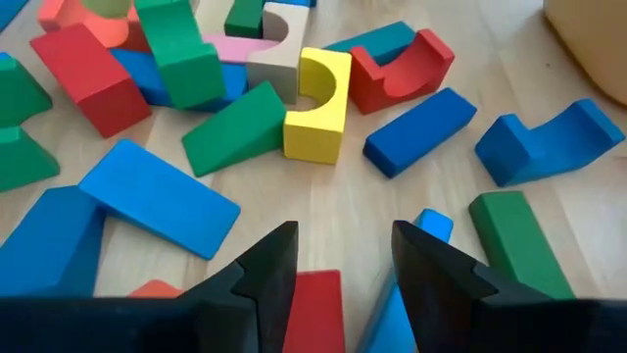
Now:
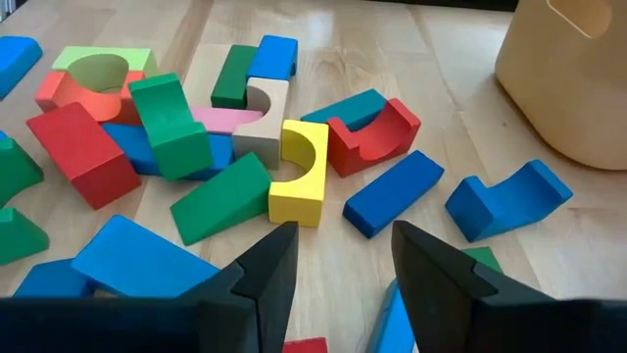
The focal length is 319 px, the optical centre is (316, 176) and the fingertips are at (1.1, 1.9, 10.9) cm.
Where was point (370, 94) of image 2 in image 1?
[399, 26]
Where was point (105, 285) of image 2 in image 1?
[116, 211]
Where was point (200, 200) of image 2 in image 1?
[212, 132]
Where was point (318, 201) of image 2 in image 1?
[337, 132]
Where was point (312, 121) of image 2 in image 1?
[333, 49]
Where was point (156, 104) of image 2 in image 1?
[164, 26]
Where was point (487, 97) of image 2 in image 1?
[531, 35]
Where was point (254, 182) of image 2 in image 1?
[268, 113]
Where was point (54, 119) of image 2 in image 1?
[57, 39]
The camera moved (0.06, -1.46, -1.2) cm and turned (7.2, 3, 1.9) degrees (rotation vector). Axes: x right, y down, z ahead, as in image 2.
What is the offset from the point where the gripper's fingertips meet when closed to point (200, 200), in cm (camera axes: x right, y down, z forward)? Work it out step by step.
Same point in image 1: (212, 132)
Lens distortion: small
With the camera's turn undone = (212, 132) rotated by (-7.2, -3, -1.9) degrees = (193, 176)
Parallax in y = 176 - 200 = -24 px
Pixels from centre = 176 - 176 = 0 px
Depth = (focal length * move down - pixels from centre * move ahead) / parallax = (319 * (-1.46) - 0 * (-1.2)) / (-24) = (-465.74 - 0) / (-24) = -465.74 / (-24) = 19.4 cm
Right of the camera = (x - centre x) * depth / focal length = (200 - 316) * 19.4 / 319 = -7.1 cm
Down from the camera = (y - centre y) * depth / focal length = (200 - 176) * 19.4 / 319 = 1.5 cm
From the fingertips = (right, down, depth) - fingertips = (-7.1, 1.5, 19.4) - (1.1, 1.9, 10.9) = (-8.2, -0.4, 8.5) cm
Is that point where the fingertips would close? no
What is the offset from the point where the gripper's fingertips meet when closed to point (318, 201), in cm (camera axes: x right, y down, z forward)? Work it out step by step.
Same point in image 1: (337, 132)
Lens distortion: small
With the camera's turn undone = (337, 132) rotated by (-7.2, -3, -1.9) degrees = (319, 172)
Parallax in y = 172 - 201 = -29 px
Pixels from centre = 172 - 176 = -4 px
Depth = (focal length * move down - pixels from centre * move ahead) / parallax = (319 * (-1.46) - (-4) * (-1.2)) / (-29) = (-465.74 - 4.8) / (-29) = -470.54 / (-29) = 16.2 cm
Right of the camera = (x - centre x) * depth / focal length = (318 - 316) * 16.2 / 319 = 0.1 cm
Down from the camera = (y - centre y) * depth / focal length = (201 - 176) * 16.2 / 319 = 1.3 cm
From the fingertips = (right, down, depth) - fingertips = (0.1, 1.3, 16.2) - (1.1, 1.9, 10.9) = (-1.0, -0.6, 5.3) cm
Is that point where the fingertips would close? no
